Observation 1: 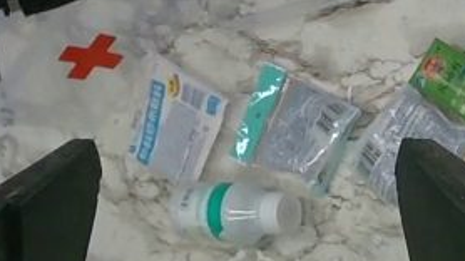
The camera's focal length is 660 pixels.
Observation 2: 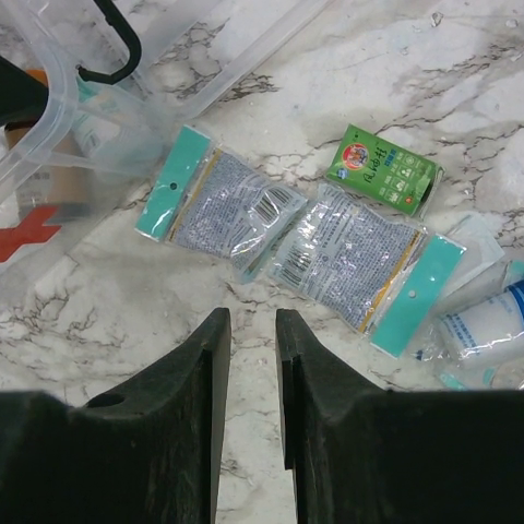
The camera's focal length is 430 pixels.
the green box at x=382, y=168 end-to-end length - 6.0 cm
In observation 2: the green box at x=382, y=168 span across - 3.2 cm
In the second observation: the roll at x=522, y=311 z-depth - 22.2 cm
